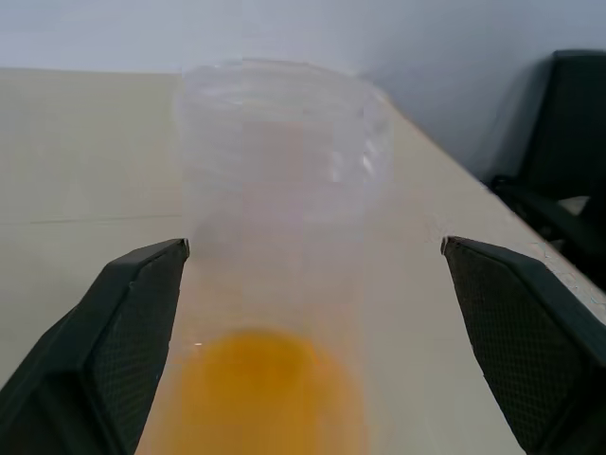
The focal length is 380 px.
For this image, determine the depth of point x=490, y=102. (in cm) Number only.
83.4
At what distance from the camera does point x=542, y=278 appear (cm)? Number only.
6.9
point x=122, y=328 further than 4.7 centimeters from cam
yes
